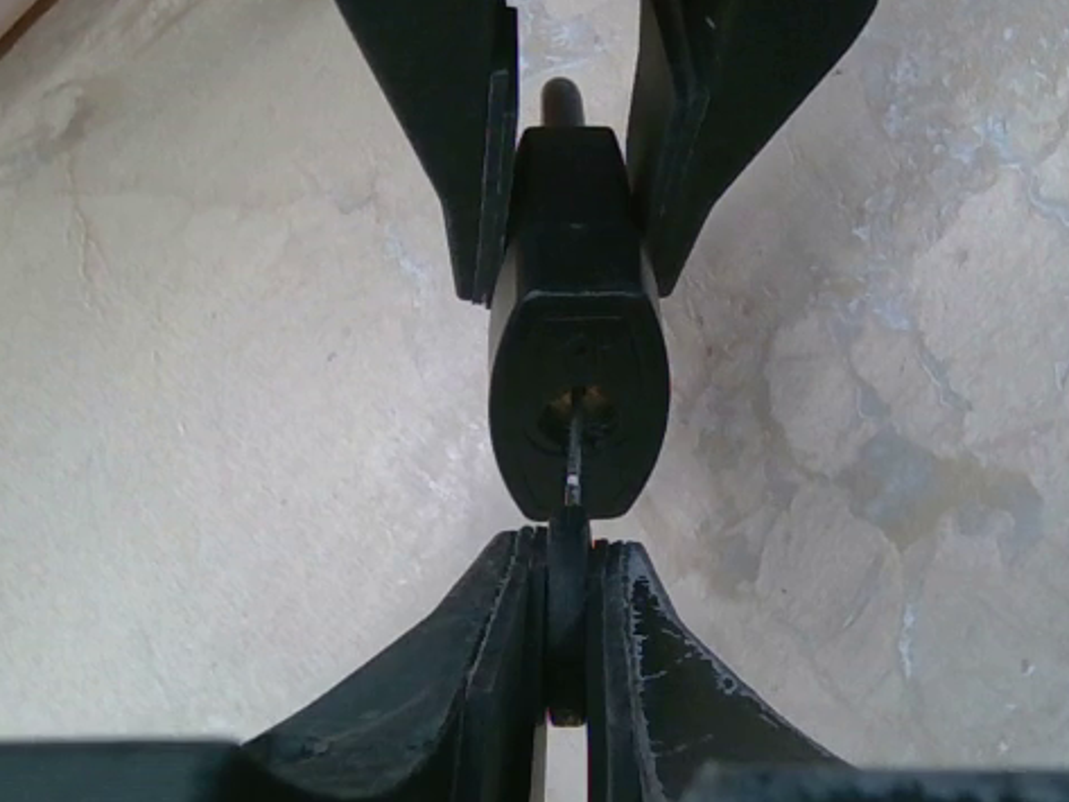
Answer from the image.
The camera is 238 millimetres above the table.
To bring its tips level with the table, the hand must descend 92 millimetres.
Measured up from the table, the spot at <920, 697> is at 0 millimetres.
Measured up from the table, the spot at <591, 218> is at 110 millimetres.
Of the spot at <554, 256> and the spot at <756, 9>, the spot at <756, 9> is higher.
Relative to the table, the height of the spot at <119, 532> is 0 millimetres.
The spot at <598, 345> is 105 millimetres above the table.
